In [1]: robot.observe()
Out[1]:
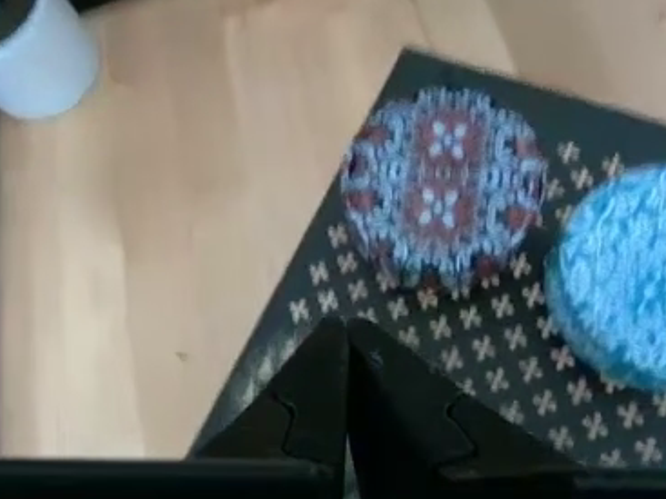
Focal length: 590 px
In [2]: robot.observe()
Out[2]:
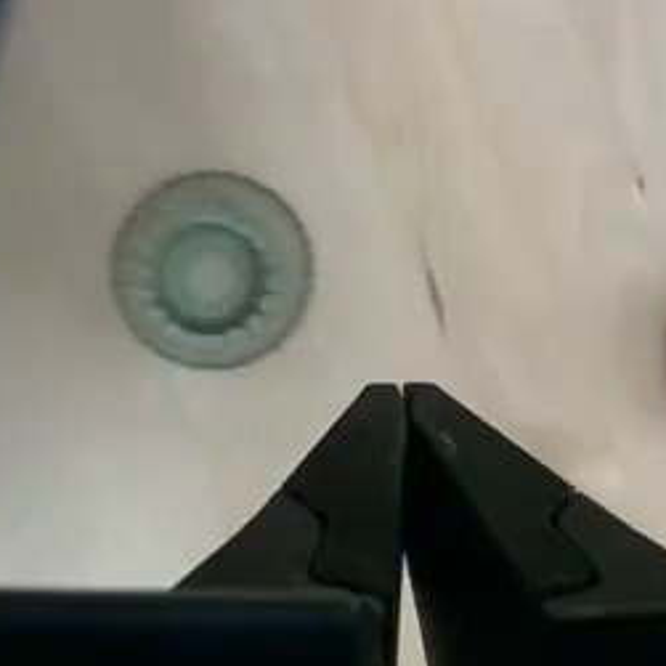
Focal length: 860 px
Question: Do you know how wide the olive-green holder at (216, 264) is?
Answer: 6.9 cm

